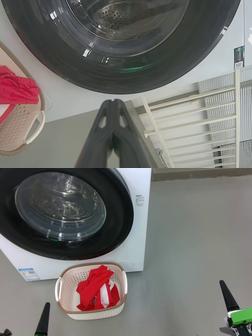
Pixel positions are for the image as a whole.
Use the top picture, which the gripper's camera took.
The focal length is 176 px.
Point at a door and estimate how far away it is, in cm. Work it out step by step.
Position in the image: (214, 22)
Endpoints: (10, 22), (231, 22)
Size in pixels = 231 - 10 = 221 px
True size ≈ 46.3 cm
Distance = focal length * true size / size in pixels = 176 * 46.3 / 221 = 36.9 cm
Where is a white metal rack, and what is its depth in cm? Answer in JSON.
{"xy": [191, 123], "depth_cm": 165.5}
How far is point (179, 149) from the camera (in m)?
1.894
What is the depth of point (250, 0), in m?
0.350
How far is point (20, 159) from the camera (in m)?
0.573
